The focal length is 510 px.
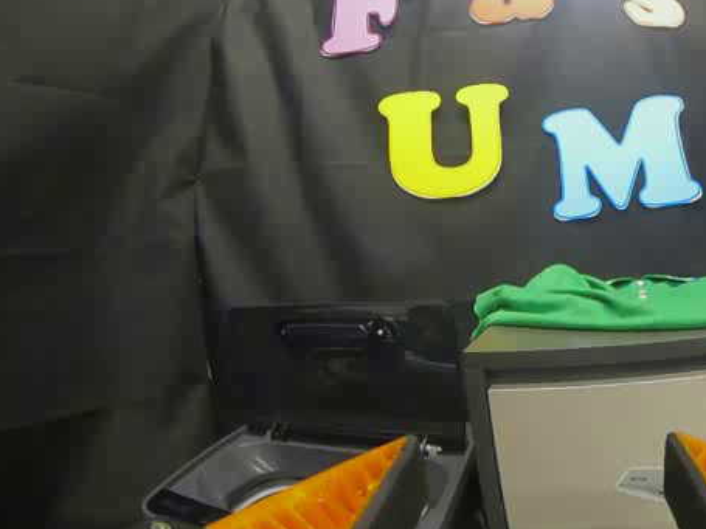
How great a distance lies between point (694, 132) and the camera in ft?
3.04

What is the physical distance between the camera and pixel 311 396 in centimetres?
73.4

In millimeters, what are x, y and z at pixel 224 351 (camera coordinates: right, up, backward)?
(-215, -155, -792)

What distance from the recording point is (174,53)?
47.92 inches

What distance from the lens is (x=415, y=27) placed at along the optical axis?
1.23 metres

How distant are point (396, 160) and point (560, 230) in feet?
1.46

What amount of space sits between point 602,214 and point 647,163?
0.17 metres

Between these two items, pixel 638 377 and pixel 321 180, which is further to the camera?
pixel 321 180

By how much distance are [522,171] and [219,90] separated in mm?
842

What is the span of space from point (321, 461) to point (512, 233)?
0.74 m

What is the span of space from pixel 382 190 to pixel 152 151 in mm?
588

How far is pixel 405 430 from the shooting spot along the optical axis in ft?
2.24

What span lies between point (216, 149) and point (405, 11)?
0.66 metres

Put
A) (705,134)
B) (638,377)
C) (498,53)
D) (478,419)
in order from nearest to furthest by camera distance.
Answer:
1. (638,377)
2. (478,419)
3. (705,134)
4. (498,53)

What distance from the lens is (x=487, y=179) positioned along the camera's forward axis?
3.782 ft

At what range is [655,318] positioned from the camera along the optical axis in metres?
0.34

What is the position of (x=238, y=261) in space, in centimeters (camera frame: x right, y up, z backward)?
(-28.4, 0.5, -122.1)

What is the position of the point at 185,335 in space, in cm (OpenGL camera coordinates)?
(-40.4, -18.6, -113.7)

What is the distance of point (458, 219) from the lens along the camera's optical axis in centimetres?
116.6

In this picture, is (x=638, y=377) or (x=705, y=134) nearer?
(x=638, y=377)

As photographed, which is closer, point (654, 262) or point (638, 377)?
point (638, 377)

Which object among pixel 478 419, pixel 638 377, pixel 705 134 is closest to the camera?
pixel 638 377

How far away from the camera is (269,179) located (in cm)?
123.8
